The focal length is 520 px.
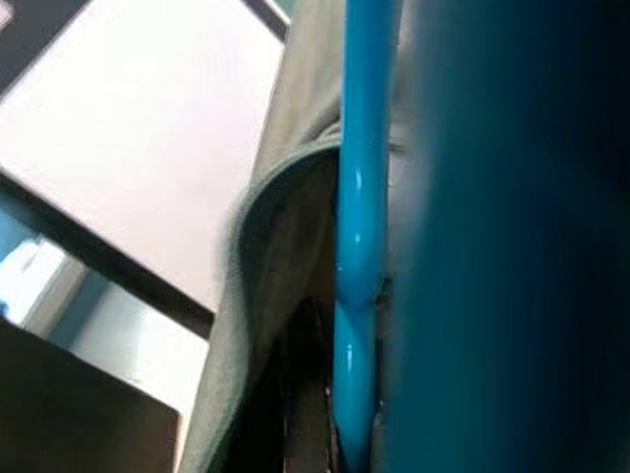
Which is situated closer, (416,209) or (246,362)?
(246,362)

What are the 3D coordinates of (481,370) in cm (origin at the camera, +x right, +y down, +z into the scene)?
(3.9, 3.2, 12.5)

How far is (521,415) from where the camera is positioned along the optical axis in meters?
0.129

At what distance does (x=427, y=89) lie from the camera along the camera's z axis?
0.131 meters

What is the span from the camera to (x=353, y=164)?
66 millimetres

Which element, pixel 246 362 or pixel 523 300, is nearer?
pixel 246 362

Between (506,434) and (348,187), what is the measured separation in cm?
9.0

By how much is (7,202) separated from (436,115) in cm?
104.3

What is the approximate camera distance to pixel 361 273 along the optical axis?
69 mm

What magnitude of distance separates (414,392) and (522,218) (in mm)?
51

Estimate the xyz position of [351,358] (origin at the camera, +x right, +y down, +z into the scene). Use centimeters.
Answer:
(0.5, 1.6, 7.1)

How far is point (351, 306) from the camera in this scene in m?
0.070

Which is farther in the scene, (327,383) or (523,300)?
(523,300)

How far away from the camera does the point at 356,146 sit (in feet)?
0.216

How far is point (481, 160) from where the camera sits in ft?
0.428

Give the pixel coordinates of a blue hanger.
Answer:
(357, 200)

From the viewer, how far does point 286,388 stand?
7.3 centimetres

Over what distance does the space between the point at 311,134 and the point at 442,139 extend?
47mm
